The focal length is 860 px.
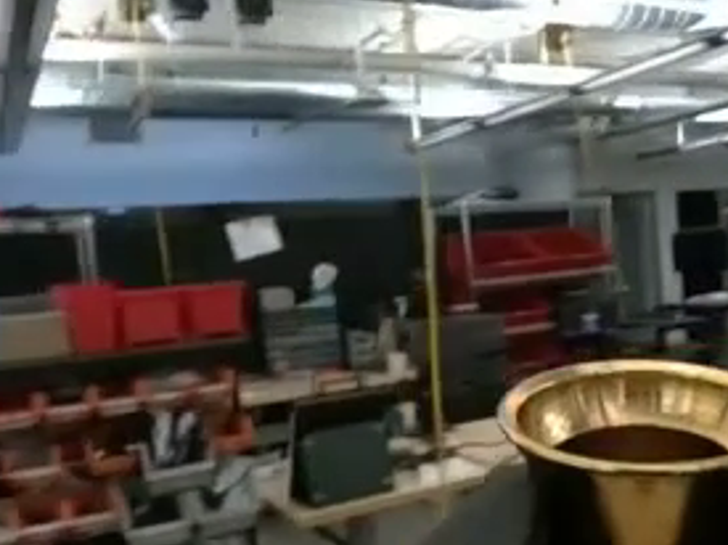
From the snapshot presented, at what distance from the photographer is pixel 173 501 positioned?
88.66 inches

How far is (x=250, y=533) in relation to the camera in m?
2.320

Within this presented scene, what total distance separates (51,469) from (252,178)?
3.373 metres

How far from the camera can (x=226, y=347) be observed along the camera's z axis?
2272 mm

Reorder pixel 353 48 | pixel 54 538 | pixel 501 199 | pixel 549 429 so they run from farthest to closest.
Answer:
pixel 501 199 > pixel 353 48 > pixel 54 538 > pixel 549 429

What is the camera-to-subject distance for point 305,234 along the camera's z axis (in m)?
5.114

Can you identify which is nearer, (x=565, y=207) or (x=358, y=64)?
(x=358, y=64)

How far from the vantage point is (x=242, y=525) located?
2.285 m

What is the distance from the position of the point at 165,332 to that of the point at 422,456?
795 millimetres

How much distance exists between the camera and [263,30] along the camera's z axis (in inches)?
188.34

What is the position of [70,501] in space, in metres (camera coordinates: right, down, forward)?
(-0.667, 0.539, 2.137)

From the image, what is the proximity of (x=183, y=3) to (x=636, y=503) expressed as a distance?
4.703 m

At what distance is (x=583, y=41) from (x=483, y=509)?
545.7 cm

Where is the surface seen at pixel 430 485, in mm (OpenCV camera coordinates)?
(176, 563, 2243)

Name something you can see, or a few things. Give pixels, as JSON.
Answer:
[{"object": "cup", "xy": [644, 451]}]

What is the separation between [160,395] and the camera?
2.182 metres

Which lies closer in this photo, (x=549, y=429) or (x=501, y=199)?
(x=549, y=429)

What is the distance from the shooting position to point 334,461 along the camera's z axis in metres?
2.233
